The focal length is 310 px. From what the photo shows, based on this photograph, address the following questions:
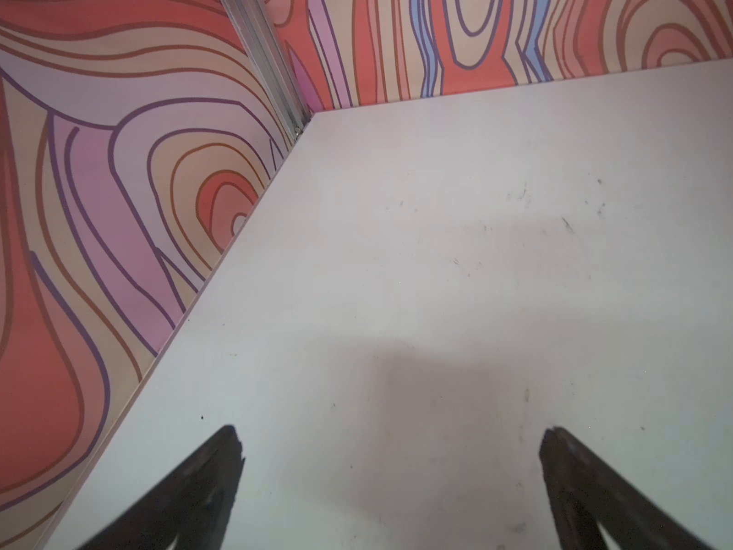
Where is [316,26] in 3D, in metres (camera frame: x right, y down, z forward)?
(-0.064, -0.304, 0.401)

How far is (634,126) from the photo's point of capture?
25.7 centimetres

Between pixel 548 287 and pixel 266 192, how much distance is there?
0.305 meters

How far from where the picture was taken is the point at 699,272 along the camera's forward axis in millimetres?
173

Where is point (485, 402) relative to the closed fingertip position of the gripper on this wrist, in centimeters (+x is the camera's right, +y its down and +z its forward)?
(6.1, 1.8, 7.5)

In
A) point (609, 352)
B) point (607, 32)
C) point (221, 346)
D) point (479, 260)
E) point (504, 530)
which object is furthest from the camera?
point (607, 32)

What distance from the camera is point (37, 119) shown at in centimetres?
24.3

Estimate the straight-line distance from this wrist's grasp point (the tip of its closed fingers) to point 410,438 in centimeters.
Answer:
8.7

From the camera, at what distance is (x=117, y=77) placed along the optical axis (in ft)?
0.937

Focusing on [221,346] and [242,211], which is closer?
[221,346]

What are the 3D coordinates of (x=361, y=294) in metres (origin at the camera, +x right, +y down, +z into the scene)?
(-0.003, 0.014, 0.241)

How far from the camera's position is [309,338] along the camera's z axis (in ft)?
0.762

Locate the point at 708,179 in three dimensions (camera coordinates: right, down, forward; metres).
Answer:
(0.250, -0.065, 0.206)

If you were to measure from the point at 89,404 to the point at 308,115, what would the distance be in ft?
1.383

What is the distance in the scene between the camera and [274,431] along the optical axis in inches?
7.87

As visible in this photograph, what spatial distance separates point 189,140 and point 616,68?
0.489 meters

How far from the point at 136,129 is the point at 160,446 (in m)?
0.262

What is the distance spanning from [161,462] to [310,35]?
462mm

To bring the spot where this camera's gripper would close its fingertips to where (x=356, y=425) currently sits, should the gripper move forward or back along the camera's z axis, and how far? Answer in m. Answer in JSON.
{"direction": "forward", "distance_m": 0.090}

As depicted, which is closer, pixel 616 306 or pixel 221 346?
pixel 616 306

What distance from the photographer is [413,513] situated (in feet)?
0.503

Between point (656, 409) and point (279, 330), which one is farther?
point (279, 330)

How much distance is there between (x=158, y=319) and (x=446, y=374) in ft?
0.988

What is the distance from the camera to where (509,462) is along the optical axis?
0.499 feet

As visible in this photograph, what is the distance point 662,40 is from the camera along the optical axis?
0.301m

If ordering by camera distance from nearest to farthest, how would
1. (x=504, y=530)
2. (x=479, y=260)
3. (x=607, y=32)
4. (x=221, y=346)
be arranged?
(x=504, y=530) → (x=479, y=260) → (x=221, y=346) → (x=607, y=32)

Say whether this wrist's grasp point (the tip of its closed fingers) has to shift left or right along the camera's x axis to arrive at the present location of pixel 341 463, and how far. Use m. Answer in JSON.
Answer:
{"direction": "left", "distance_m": 0.021}
